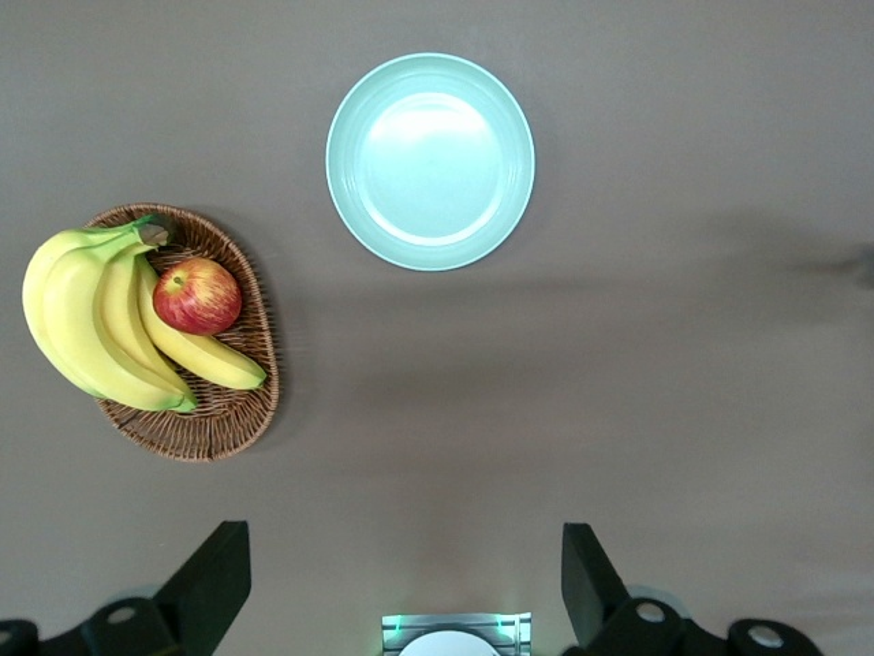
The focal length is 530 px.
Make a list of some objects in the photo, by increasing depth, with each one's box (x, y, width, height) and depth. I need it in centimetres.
1. yellow banana bunch: [22, 215, 244, 198]; 45.6 cm
2. red apple: [153, 257, 89, 78]; 49.2 cm
3. turquoise plate: [326, 53, 209, 218]; 51.9 cm
4. brown wicker basket: [87, 204, 193, 258]; 59.0 cm

